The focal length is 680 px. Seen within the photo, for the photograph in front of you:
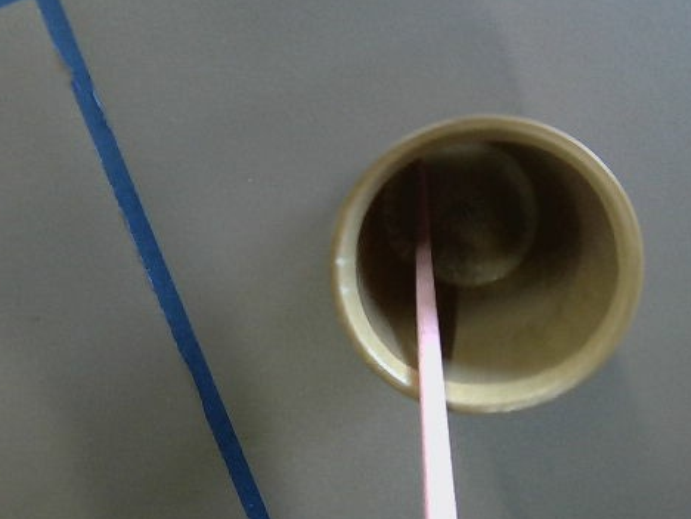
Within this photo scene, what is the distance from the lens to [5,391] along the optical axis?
32.9cm

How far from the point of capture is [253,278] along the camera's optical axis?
1.033 feet

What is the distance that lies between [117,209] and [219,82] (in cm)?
7.4

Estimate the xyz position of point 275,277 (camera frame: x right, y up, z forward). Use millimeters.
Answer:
(-32, -8, 314)

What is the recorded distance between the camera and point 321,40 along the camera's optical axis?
0.297m

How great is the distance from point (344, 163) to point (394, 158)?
0.117 m

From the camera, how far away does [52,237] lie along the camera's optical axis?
31.7 centimetres

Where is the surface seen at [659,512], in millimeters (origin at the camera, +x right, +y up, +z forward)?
(149, -120, 319)

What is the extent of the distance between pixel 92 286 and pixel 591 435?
0.241m

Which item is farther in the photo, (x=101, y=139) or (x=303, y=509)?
(x=303, y=509)

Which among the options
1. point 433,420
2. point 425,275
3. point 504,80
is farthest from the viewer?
point 504,80

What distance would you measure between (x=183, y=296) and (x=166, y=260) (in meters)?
0.018

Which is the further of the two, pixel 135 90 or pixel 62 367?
pixel 62 367

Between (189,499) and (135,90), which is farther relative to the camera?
(189,499)

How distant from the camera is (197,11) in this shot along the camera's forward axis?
0.978 ft

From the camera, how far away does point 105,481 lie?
33.3 centimetres

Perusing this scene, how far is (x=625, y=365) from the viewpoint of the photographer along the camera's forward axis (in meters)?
0.310

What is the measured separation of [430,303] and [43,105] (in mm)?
206

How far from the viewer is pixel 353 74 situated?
299 millimetres

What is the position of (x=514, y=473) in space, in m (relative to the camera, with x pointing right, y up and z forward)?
(0.080, -0.101, 0.320)

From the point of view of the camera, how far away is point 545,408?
1.034 feet

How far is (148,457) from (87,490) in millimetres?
34

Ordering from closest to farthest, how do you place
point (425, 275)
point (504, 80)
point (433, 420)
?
point (433, 420)
point (425, 275)
point (504, 80)
